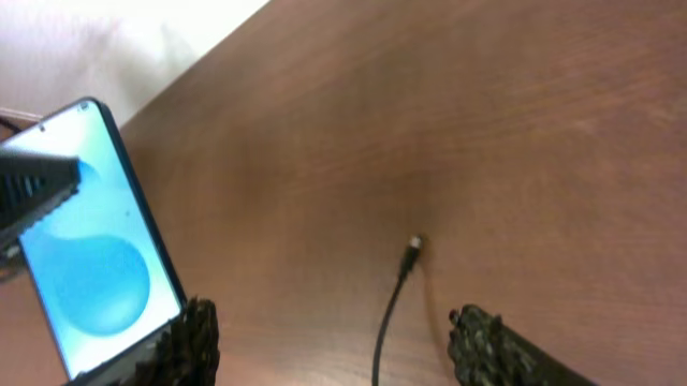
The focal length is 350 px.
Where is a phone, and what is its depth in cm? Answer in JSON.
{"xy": [105, 280], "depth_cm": 18.8}
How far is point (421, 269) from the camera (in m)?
0.250
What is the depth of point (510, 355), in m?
0.067
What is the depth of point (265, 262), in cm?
37.5
